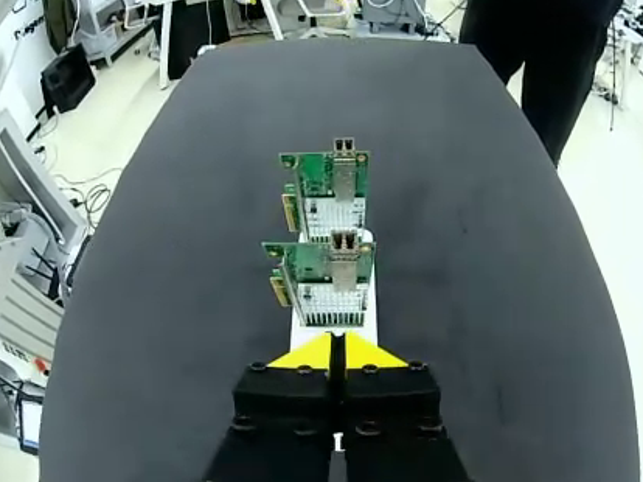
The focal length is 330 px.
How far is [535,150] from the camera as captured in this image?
0.41 metres

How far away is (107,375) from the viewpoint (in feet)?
0.93

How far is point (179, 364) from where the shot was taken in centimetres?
29.1

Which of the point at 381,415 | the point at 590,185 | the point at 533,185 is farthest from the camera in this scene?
the point at 590,185

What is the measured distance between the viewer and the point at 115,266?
36.0 centimetres

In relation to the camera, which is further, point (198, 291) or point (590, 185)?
point (590, 185)

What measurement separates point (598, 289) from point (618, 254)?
136.9 cm

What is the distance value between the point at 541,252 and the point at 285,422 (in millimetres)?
360

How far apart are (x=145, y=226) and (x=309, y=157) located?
0.28 metres

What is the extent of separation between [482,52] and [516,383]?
0.89 meters

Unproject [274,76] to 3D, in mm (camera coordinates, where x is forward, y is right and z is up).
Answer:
(565, -95, 308)

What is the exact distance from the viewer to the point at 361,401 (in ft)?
0.25

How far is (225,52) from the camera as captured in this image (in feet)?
2.16

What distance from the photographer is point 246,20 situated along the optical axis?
8.391 ft

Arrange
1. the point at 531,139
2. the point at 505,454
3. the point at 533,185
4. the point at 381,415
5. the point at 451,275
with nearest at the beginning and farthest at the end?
the point at 381,415
the point at 505,454
the point at 451,275
the point at 533,185
the point at 531,139

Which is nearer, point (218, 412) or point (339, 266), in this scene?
point (339, 266)

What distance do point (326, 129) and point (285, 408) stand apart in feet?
1.44

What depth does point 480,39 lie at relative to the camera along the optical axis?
72.7 cm

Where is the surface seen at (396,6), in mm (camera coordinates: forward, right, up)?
(1925, 523, 1715)

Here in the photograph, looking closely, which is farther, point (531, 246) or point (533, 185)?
point (533, 185)

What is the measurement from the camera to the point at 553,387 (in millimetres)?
237

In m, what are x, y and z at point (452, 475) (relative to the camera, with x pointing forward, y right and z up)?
(0.051, 0.025, -0.049)

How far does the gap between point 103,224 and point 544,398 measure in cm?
57.6
